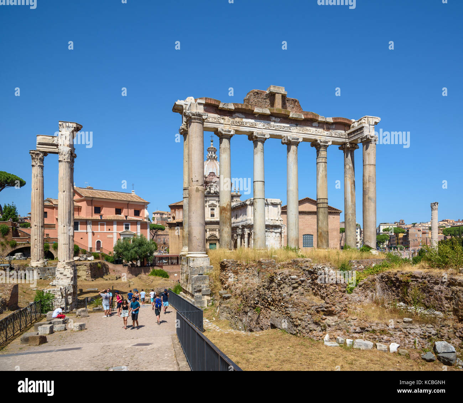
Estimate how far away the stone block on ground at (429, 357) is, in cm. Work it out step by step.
Opposite edges: (421, 357), (435, 357)
Physical span ~ 31.4 cm
Apparent span = 435 - 421 = 14 px
Focal length ~ 340 px
Depth = focal length * physical span / apparent span = 340 * 31.4 / 14 = 762.6 cm
